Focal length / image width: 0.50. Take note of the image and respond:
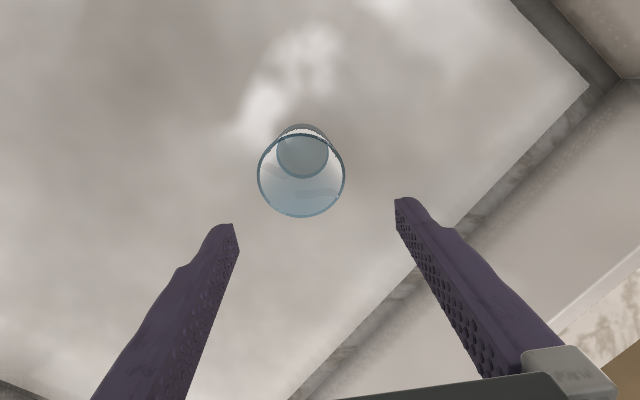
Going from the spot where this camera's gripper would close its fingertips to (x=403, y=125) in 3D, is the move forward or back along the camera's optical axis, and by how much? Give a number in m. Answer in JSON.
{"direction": "forward", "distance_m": 0.126}

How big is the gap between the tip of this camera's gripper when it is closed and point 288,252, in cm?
17.6

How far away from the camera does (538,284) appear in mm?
251

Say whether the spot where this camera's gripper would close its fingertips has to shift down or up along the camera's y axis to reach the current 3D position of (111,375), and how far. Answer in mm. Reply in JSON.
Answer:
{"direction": "down", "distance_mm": 31}

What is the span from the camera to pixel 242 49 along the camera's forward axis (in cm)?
26.7

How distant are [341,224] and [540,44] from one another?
22.8 cm

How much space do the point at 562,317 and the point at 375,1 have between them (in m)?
0.268

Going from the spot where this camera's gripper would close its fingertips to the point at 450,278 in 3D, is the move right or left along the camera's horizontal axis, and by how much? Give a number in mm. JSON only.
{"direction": "right", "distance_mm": 42}

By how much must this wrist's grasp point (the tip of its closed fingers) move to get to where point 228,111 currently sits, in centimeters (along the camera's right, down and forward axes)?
(-7.6, -8.9, 11.7)

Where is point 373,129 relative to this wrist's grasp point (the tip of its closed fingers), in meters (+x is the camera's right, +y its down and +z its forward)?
(0.050, -0.076, 0.127)

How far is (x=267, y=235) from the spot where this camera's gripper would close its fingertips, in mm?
170

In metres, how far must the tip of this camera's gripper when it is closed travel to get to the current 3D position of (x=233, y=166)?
0.160

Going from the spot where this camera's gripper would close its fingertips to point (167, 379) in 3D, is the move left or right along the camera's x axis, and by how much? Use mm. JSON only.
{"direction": "left", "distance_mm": 37}

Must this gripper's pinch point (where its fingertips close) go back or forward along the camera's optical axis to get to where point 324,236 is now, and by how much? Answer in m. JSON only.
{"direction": "forward", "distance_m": 0.163}

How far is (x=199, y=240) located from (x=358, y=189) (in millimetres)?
164

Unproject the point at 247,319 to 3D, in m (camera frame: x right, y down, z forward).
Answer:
(-0.080, 0.131, 0.364)

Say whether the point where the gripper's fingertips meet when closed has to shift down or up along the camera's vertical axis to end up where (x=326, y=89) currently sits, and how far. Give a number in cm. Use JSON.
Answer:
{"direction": "up", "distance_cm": 10.7}

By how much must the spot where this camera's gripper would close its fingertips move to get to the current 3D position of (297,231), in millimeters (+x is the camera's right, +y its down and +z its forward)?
(-20, 18, 160)

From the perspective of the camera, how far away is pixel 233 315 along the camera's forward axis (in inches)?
14.24

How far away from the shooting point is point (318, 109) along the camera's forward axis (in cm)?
28.7
